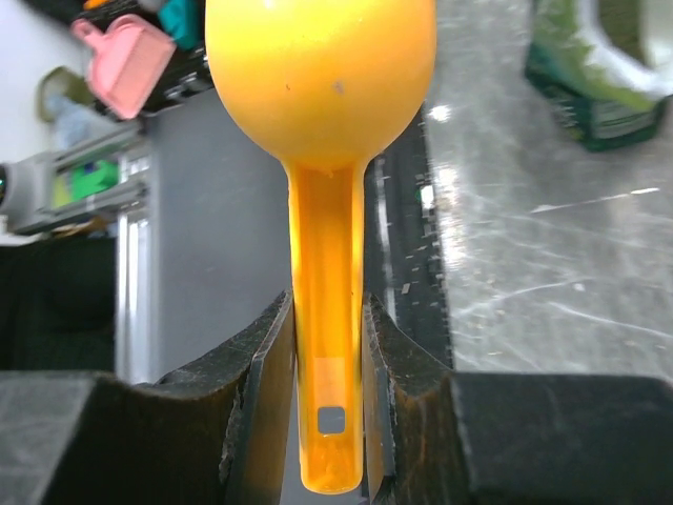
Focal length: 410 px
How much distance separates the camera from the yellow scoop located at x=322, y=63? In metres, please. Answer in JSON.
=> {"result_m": 0.087}
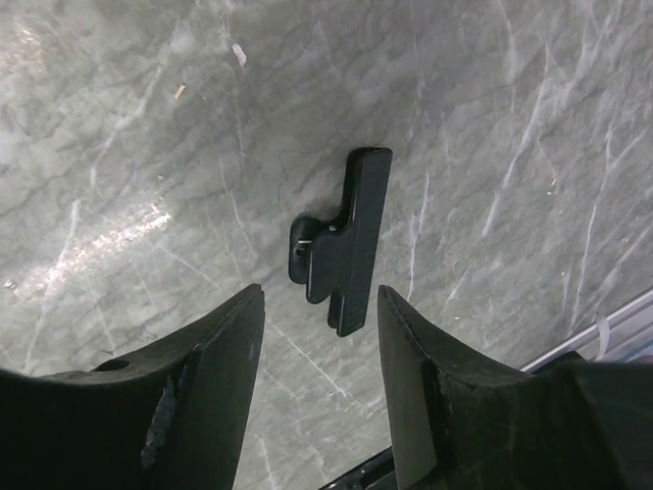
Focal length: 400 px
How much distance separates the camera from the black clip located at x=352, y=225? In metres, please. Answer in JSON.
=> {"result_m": 0.182}
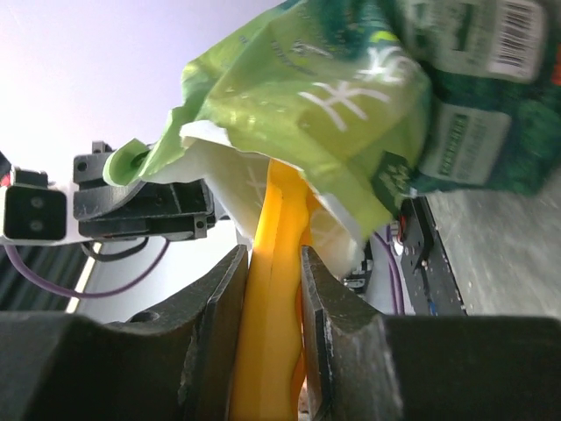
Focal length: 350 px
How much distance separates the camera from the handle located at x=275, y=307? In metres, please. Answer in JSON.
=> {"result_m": 0.120}
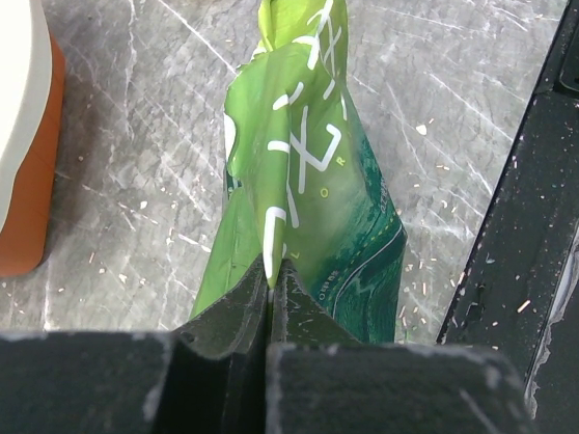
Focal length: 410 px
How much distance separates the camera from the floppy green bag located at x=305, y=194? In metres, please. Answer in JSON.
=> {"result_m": 0.154}
